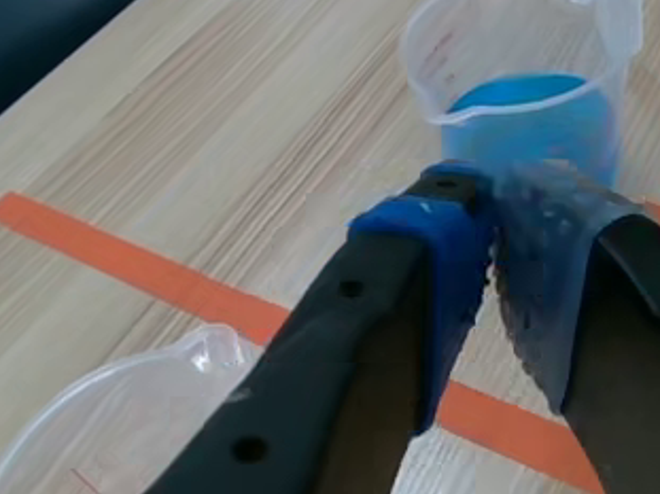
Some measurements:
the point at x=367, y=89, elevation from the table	0.0 cm
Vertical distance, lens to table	28.3 cm
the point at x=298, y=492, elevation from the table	23.0 cm
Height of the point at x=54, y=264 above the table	0.0 cm
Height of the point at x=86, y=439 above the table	7.3 cm
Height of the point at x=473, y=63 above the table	4.8 cm
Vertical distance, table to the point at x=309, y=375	22.5 cm
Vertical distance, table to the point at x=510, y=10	7.1 cm
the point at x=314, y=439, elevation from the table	22.8 cm
